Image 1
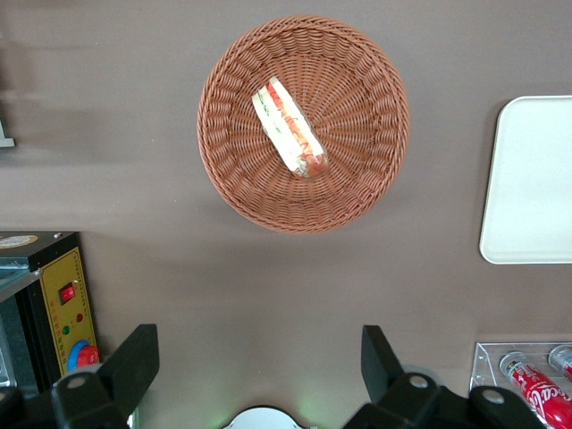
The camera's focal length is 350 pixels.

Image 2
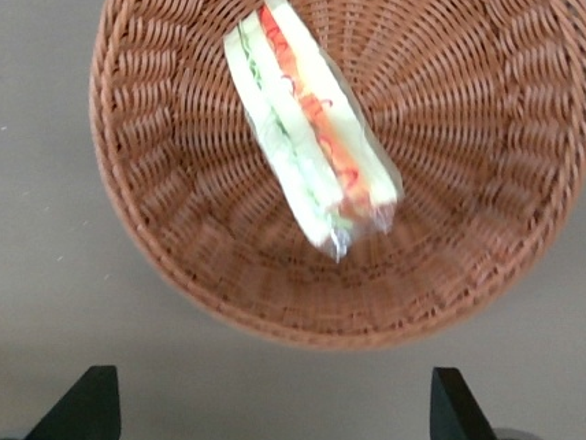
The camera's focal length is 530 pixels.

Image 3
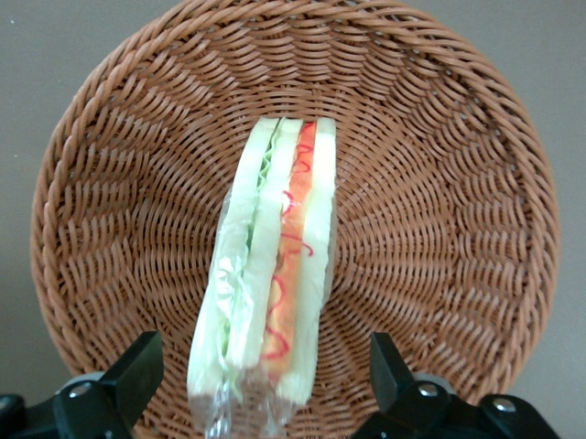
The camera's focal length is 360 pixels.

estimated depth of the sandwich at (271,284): 14.4 cm
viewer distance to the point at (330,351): 25.1 cm
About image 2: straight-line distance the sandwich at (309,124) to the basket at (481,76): 13.6 cm
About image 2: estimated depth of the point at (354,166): 24.7 cm
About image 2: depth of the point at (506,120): 33.5 cm
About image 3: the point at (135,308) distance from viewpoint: 24.0 cm
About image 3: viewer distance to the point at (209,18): 17.4 cm
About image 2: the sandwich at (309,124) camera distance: 26.1 cm
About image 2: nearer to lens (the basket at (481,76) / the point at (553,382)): the basket at (481,76)
